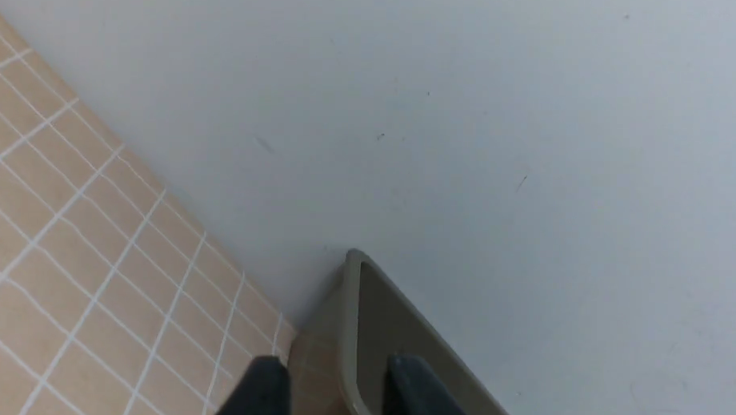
Operator: Compute the depth of pixel (333,134) in camera coordinates.
(A) 37.1 cm
(B) 88.4 cm
(C) 24.1 cm
(D) 57.3 cm
Robot: D
Operator: So is pixel (702,320) further from the camera than 200 cm, would you say?
(A) No
(B) Yes
Robot: A
Operator: If you stretched a string from pixel (534,139) straight to pixel (702,320), how long would it be?
(A) 174.7 cm
(B) 44.3 cm
(C) 22.3 cm
(D) 88.0 cm
Robot: C
Operator: distance pixel (242,261) and pixel (55,271)
(A) 22.4 cm
(B) 36.5 cm
(C) 13.7 cm
Robot: A
Operator: Give me the depth of pixel (242,261).
(A) 37.1 cm
(B) 13.4 cm
(C) 22.3 cm
(D) 61.7 cm
Robot: D
Operator: Kindly provide the distance between pixel (690,247) and pixel (313,54).
(A) 63.7 cm
(B) 34.3 cm
(C) 118.1 cm
Robot: B
Operator: From the camera, how far is pixel (313,54)?
(A) 527.9 cm
(B) 248.3 cm
(C) 116.8 cm
(D) 54.9 cm
Robot: D
